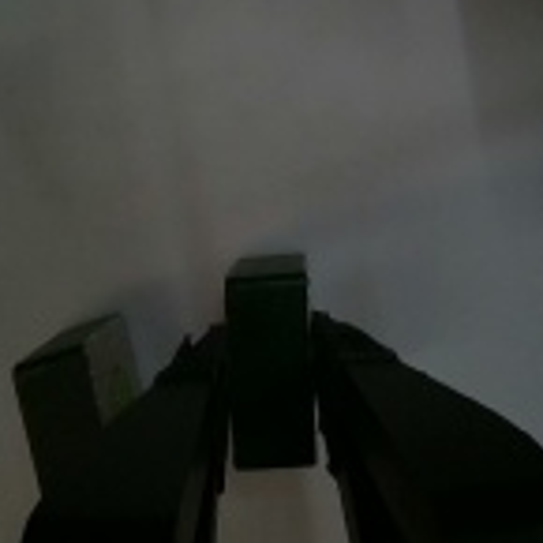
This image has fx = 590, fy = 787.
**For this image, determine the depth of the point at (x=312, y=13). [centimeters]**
I'd say 17.1 cm.

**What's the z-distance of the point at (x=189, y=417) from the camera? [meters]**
Somewhere near 0.097 m.

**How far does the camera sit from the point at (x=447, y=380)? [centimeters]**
Roughly 18.1 cm.

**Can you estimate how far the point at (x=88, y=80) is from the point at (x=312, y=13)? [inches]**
It's about 2.7 in.

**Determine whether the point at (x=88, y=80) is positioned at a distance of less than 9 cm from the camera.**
Nope.

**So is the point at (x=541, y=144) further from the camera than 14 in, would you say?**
Nope.

